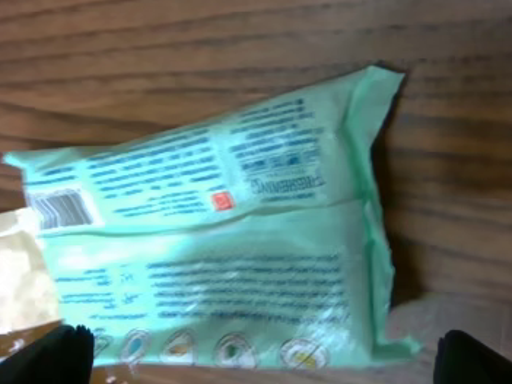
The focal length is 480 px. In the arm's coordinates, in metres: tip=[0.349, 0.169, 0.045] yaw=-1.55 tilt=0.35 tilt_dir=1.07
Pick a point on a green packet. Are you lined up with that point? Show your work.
Green packet: pixel (215, 246)
Going straight down, the gripper lands at: (299, 286)
Gap right in the picture ~ -0.025 m
Gap up in the picture ~ 0.007 m
Picture right, in the arm's axes = (cos(yaw), sin(yaw)) = (cos(-1.55), sin(-1.55)) = (0.021, -1.000)
Picture up, in the arm's axes = (-sin(yaw), cos(yaw)) = (1.000, 0.021)
Move = gap right * picture right + gap up * picture up = -0.025 * (0.021, -1.000) + 0.007 * (1.000, 0.021) = (0.006, 0.025) m
Target = tip + move = (0.349, 0.169) + (0.006, 0.025) = (0.355, 0.194) m
Distance to move = sqrt(0.006**2 + 0.025**2) = 0.026 m
Lined up (within 0.02 m)? 0.026 >= 0.02, so no
